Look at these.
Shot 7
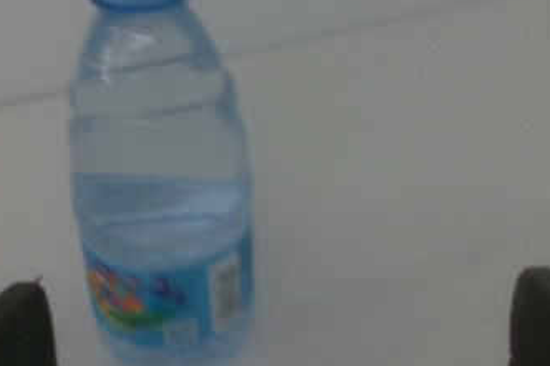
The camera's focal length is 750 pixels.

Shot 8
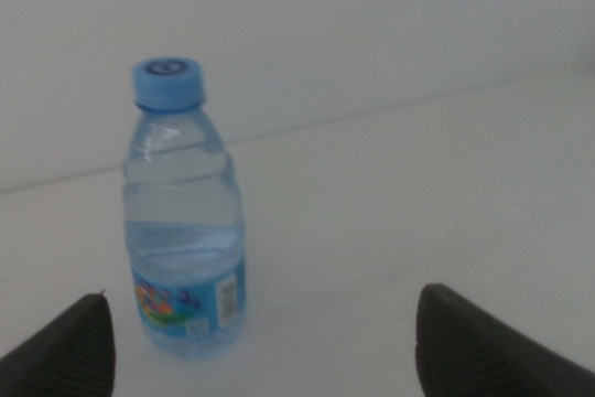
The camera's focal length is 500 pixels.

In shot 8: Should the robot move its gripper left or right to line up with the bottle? Left
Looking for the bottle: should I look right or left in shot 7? Left
